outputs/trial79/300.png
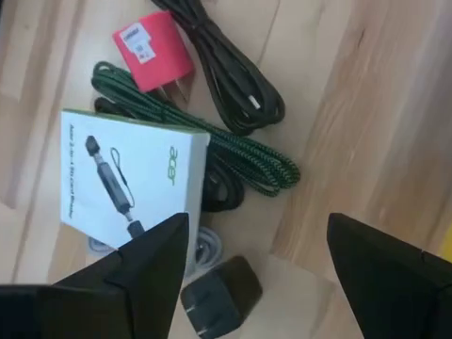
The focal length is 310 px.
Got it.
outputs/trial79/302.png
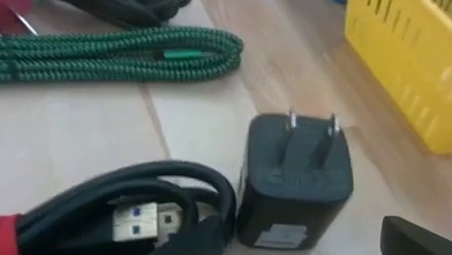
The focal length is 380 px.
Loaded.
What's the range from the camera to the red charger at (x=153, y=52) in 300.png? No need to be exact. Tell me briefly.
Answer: About 183mm from the camera.
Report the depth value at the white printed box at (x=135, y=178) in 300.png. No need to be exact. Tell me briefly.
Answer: Its depth is about 180mm.
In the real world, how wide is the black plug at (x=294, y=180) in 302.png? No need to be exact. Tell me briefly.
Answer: About 35mm, judging by the image.
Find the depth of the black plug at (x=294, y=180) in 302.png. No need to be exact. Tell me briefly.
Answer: Its depth is about 113mm.
